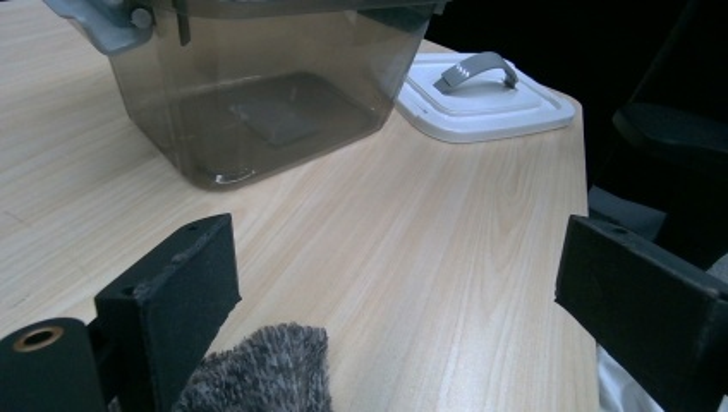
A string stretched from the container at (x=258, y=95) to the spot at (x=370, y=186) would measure 11.2 centimeters.
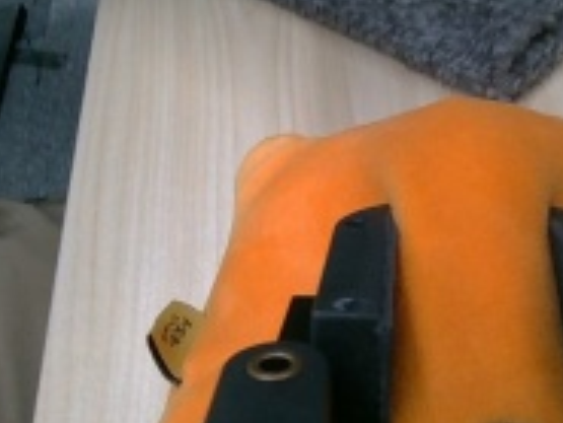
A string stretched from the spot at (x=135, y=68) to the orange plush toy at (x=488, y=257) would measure 22.9 centimeters.
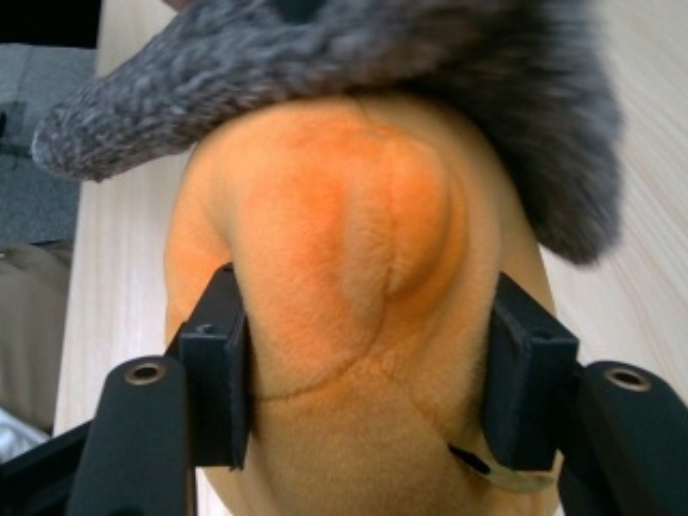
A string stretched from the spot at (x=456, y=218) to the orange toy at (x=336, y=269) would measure 2.2 centimeters.
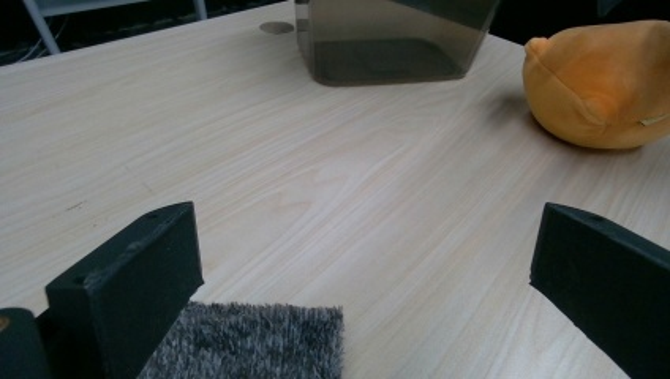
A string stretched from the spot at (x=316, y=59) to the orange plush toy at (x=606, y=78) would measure 25.9 centimeters.
